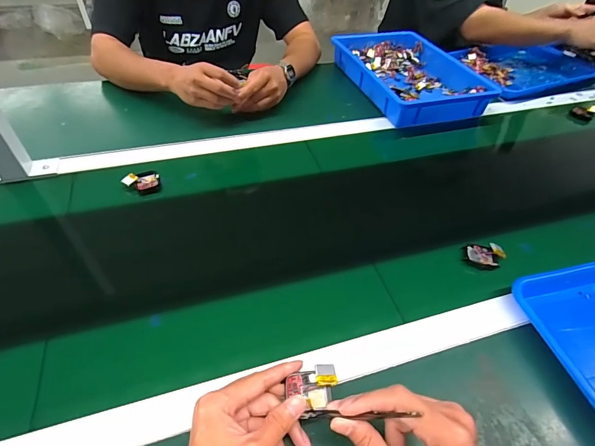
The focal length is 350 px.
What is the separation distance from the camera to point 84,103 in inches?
30.72

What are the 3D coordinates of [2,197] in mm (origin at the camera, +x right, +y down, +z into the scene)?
(-488, -43, 586)

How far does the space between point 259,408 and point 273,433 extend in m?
0.040

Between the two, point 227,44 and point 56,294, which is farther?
point 227,44

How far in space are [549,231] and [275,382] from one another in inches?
23.63

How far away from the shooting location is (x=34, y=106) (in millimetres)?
720

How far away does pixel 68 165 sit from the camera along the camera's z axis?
591mm

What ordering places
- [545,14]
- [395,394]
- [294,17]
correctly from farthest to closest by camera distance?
1. [545,14]
2. [294,17]
3. [395,394]

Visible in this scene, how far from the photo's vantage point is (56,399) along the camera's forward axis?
0.368 m

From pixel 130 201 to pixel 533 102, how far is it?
90.5 cm

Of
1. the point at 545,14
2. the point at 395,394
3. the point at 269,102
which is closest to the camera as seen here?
the point at 395,394

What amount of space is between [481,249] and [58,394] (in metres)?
0.552

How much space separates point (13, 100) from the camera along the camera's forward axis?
28.07 inches

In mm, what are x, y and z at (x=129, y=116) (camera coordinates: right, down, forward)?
(-371, -236, 783)

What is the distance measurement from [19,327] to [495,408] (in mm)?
874

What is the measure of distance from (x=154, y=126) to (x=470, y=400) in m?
0.774

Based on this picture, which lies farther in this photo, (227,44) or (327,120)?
(227,44)

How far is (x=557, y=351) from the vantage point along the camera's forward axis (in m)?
0.394

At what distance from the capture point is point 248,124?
80.3cm

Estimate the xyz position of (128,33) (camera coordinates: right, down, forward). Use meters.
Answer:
(-0.410, -0.462, 0.860)

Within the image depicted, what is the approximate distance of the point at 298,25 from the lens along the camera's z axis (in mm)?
915

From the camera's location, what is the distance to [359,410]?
10.93 inches

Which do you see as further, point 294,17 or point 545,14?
point 545,14
